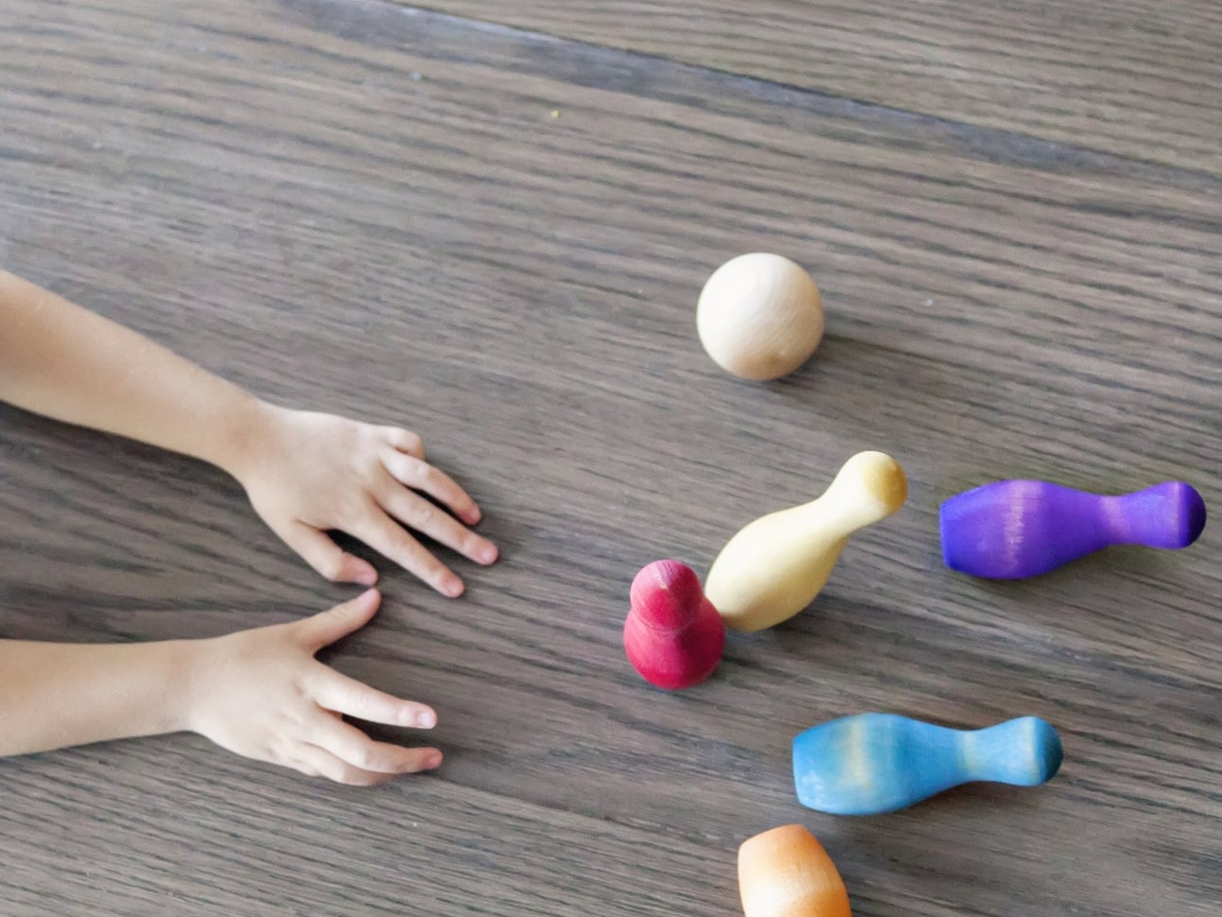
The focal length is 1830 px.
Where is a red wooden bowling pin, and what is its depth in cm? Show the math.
Location: (671, 627)
Edge pixels: (659, 560), (683, 687)
Size in pixels = √((683 - 659)² + (687 - 560)²) = 129 px
True size ≈ 5.2 cm
Depth = focal length × true size / size in pixels = 1830 × 5.2 / 129 = 73.8 cm
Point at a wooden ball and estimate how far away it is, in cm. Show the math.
Location: (759, 316)
Edge pixels: (708, 353), (810, 276)
Size in pixels = √((810 - 708)² + (353 - 276)²) = 128 px
True size ≈ 5.5 cm
Depth = focal length × true size / size in pixels = 1830 × 5.5 / 128 = 78.6 cm
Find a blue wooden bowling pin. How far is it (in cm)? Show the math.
Location: (912, 761)
Edge pixels: (794, 769), (1057, 747)
Size in pixels = √((1057 - 794)² + (769 - 747)²) = 264 px
True size ≈ 10.9 cm
Depth = focal length × true size / size in pixels = 1830 × 10.9 / 264 = 75.6 cm
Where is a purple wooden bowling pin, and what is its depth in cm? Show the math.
Location: (1059, 526)
Edge pixels: (941, 536), (1202, 511)
Size in pixels = √((1202 - 941)² + (536 - 511)²) = 262 px
True size ≈ 10.9 cm
Depth = focal length × true size / size in pixels = 1830 × 10.9 / 262 = 76.1 cm
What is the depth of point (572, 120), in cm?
84.4
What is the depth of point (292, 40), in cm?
85.8
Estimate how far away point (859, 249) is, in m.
0.83
